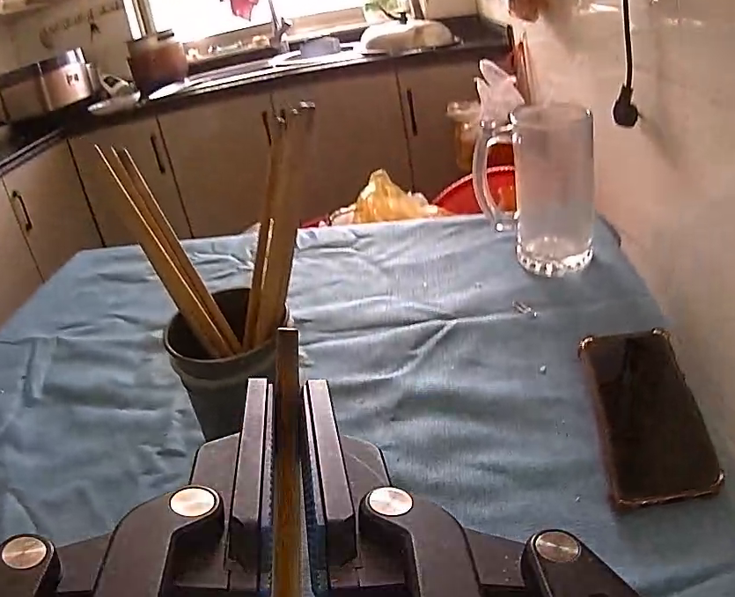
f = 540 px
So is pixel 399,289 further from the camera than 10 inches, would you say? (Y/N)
Y.
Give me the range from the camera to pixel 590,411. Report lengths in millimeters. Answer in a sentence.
Looking through the camera, pixel 590,411 is about 362 millimeters away.
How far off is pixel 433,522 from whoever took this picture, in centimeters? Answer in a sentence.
The estimated depth of pixel 433,522 from the camera is 8.0 centimeters.
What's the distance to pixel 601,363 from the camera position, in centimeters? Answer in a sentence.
The camera sees pixel 601,363 at a depth of 39.2 centimeters.
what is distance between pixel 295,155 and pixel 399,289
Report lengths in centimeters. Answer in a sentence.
The direct distance between pixel 295,155 and pixel 399,289 works out to 24.9 centimeters.
